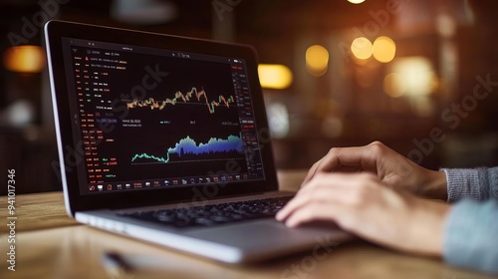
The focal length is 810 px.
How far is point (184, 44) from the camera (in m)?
1.110
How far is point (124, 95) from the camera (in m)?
1.008
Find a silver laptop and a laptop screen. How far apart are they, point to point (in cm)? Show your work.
Silver laptop: pixel (167, 143), depth ≈ 103.9 cm
Laptop screen: pixel (159, 117), depth ≈ 104.0 cm
Offset across the image ≈ 3.6 cm
Depth offset = 104.0 - 103.9 = 0.1 cm
Distance = √(offset across the image² + depth offset²) = √(3.6² + 0.1²) = 3.6 cm
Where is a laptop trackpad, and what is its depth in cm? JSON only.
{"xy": [267, 235], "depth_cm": 78.3}
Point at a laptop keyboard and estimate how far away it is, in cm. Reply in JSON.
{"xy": [214, 212], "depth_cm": 88.0}
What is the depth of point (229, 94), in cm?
113.7
